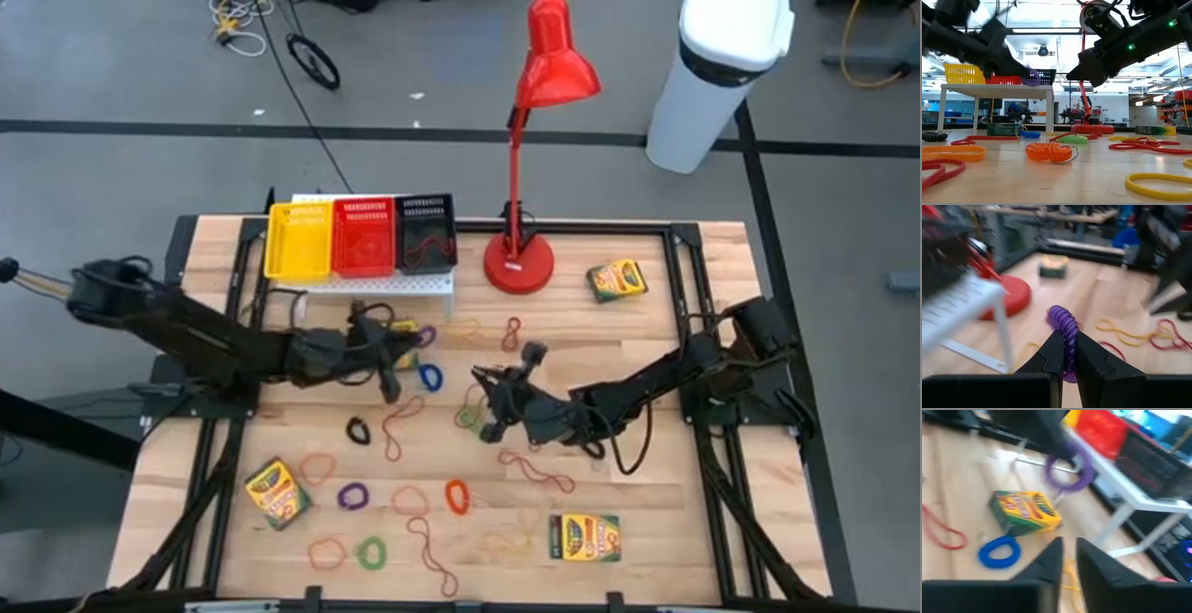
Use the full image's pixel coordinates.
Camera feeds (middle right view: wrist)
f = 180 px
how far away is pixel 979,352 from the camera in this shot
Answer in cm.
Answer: About 28.0 centimeters from the camera.
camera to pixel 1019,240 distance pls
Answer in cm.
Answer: Estimated at 300.7 centimeters.
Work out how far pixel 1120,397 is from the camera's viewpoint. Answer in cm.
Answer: Around 4.6 centimeters.
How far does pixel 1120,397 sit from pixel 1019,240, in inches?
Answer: That's roughly 127.1 inches.
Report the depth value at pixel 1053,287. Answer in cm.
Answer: I'd say 46.5 centimeters.
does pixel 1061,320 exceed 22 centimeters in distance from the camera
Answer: no
